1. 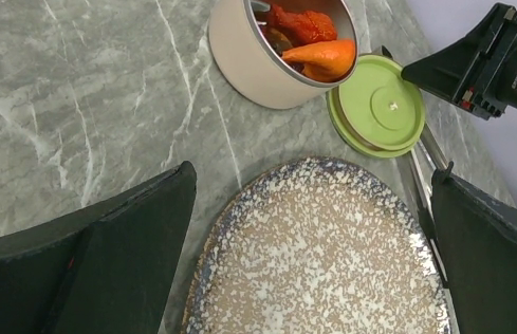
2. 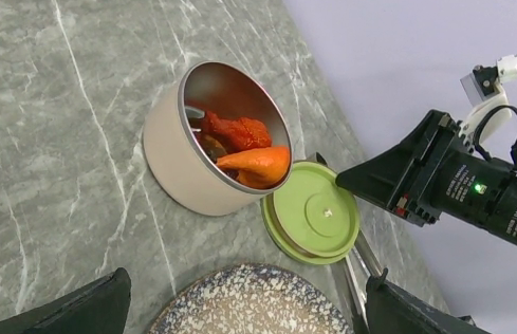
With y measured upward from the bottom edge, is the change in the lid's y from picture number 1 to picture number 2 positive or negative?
negative
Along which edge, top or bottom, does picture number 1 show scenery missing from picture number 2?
bottom
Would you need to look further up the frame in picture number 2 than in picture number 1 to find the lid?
no
